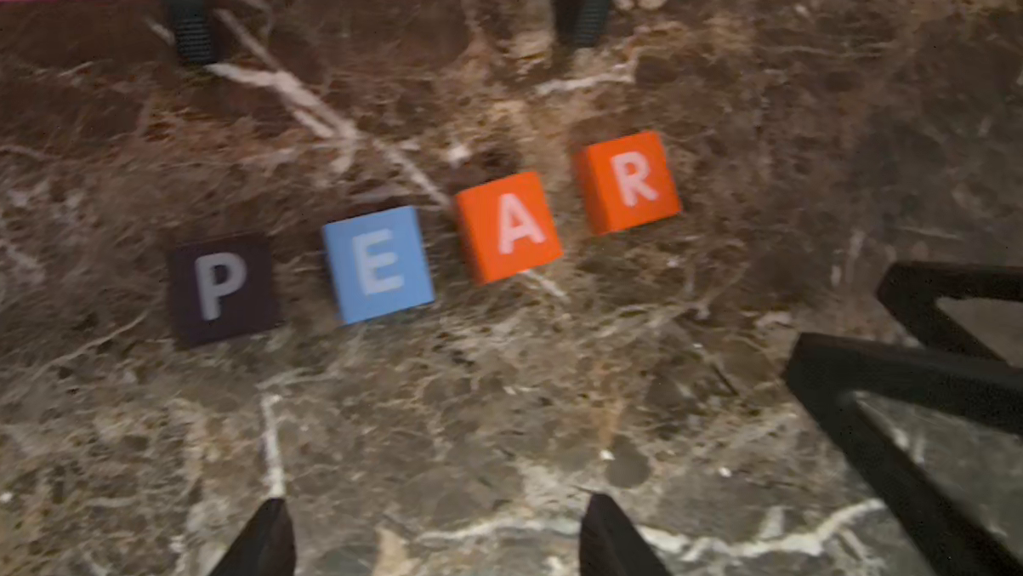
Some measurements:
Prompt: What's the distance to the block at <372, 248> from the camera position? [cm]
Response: Roughly 18.3 cm from the viewpoint.

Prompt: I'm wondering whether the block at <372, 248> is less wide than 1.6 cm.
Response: No

